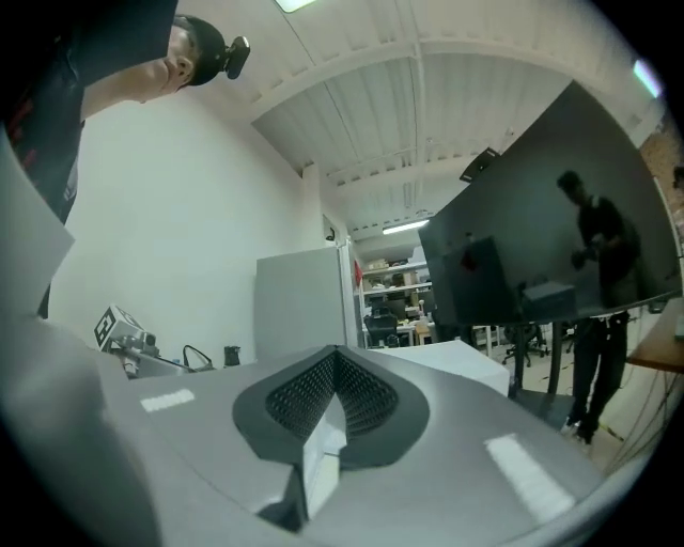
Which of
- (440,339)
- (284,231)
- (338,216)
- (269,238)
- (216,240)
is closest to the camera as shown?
(216,240)

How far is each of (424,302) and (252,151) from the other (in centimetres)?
304.3

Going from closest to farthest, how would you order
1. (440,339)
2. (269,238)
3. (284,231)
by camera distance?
(269,238) < (284,231) < (440,339)

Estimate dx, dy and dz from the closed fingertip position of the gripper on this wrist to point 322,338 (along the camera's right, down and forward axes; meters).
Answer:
(-0.084, 0.276, 0.629)

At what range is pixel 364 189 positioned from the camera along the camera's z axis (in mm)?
2231

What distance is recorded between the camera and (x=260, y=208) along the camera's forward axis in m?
1.163

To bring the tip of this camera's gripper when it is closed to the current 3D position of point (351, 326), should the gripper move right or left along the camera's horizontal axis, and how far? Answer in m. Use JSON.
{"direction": "right", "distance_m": 0.052}

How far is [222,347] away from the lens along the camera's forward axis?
69.6 centimetres

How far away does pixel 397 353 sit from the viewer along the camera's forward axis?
0.471 meters

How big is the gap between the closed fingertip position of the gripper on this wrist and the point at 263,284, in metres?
0.871

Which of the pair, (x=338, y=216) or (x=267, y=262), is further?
(x=338, y=216)

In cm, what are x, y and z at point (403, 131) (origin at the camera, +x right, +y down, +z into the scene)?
(73.0, -161.6, 146.9)

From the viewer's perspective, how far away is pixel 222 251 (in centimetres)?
82.1

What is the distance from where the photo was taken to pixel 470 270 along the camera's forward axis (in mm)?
712

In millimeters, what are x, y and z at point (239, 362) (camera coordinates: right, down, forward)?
(-581, 535, 759)

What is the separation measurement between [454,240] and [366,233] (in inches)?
124.32

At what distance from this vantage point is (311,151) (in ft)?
5.621

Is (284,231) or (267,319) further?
(284,231)

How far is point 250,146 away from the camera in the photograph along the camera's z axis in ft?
3.593

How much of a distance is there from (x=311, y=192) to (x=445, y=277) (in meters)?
1.623

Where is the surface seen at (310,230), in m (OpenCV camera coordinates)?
(-0.320, -0.413, 1.635)

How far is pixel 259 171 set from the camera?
118.6 centimetres

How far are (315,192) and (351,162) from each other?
0.735 metres

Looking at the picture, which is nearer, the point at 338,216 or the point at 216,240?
the point at 216,240

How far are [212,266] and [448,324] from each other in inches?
56.38

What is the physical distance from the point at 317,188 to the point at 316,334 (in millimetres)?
1617

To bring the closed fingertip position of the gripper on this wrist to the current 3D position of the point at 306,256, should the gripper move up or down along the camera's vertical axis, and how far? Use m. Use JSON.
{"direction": "up", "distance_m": 0.122}
